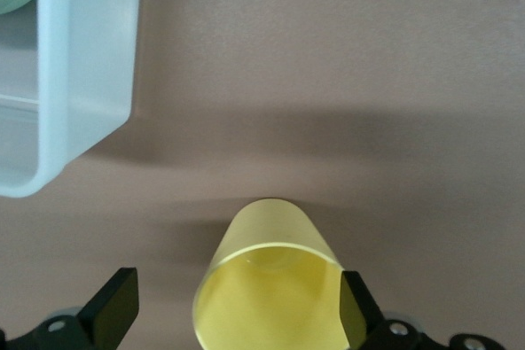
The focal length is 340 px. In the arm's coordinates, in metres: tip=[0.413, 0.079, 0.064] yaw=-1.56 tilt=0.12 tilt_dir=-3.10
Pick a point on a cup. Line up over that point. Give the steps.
Cup: pixel (268, 298)
Going straight down, the gripper lands at: (246, 230)
Error right in the image ≈ 0.014 m
Error up in the image ≈ -0.033 m
Image right, in the arm's axes = (cos(yaw), sin(yaw)) = (cos(-1.56), sin(-1.56)) = (0.011, -1.000)
Image up, in the arm's axes = (-sin(yaw), cos(yaw)) = (1.000, 0.011)
Move = error right × image right + error up × image up = 0.014 × (0.011, -1.000) + (-0.033) × (1.000, 0.011) = (-0.033, -0.014) m
Target = tip + move = (0.413, 0.079) + (-0.033, -0.014) = (0.380, 0.065) m
Distance to move = √((-0.033)² + (-0.014)²) = 0.036 m
Lined up already (within 0.02 m)? 0.036 ≥ 0.02, so no
